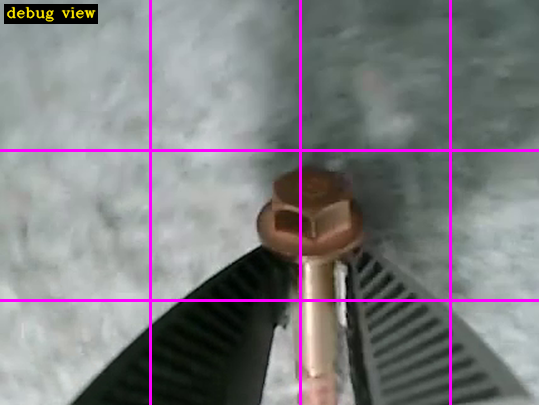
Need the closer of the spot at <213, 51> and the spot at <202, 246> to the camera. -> The spot at <213, 51>.
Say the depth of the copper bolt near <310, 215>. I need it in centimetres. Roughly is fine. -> 11 cm or so.
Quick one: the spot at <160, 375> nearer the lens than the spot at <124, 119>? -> yes
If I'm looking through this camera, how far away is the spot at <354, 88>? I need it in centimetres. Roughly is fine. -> Approximately 11 cm.
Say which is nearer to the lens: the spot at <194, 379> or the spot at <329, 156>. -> It looks like the spot at <194, 379> is nearer.
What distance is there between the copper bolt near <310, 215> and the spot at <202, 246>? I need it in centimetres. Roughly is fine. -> Close to 3 cm.
